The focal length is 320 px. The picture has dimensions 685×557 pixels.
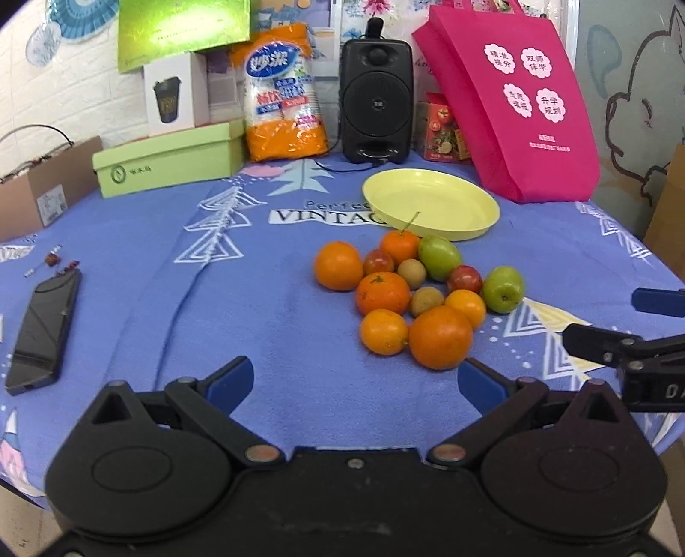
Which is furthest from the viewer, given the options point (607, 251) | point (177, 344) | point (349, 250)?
point (607, 251)

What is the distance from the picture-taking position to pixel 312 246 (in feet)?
1.07

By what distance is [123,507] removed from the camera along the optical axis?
34 mm

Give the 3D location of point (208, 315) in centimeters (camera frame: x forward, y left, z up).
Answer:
(24.1, 11.8, -2.6)

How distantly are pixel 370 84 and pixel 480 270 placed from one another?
0.36m

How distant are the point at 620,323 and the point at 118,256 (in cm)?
54.7

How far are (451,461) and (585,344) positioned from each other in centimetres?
13.7

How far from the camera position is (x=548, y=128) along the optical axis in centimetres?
46.3

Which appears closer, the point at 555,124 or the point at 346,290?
the point at 346,290

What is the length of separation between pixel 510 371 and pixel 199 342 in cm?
22.5

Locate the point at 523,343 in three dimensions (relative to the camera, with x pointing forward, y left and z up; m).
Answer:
(0.215, -0.129, -0.045)

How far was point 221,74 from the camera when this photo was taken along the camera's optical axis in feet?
1.64

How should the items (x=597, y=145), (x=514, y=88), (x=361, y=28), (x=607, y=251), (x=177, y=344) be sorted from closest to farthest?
1. (x=177, y=344)
2. (x=607, y=251)
3. (x=514, y=88)
4. (x=361, y=28)
5. (x=597, y=145)

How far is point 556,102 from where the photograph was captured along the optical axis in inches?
17.99

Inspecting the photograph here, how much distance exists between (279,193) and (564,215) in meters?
0.44

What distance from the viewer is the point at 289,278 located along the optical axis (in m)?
0.28

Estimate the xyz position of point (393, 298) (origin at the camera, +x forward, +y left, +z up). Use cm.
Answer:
(23.9, -3.0, -1.1)

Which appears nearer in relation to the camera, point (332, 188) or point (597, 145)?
point (332, 188)

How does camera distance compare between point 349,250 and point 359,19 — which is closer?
point 349,250

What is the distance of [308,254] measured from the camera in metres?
0.32

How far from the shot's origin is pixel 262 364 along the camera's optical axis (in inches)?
8.22

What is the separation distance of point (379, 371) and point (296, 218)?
0.744 feet

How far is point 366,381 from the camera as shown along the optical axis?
202 millimetres
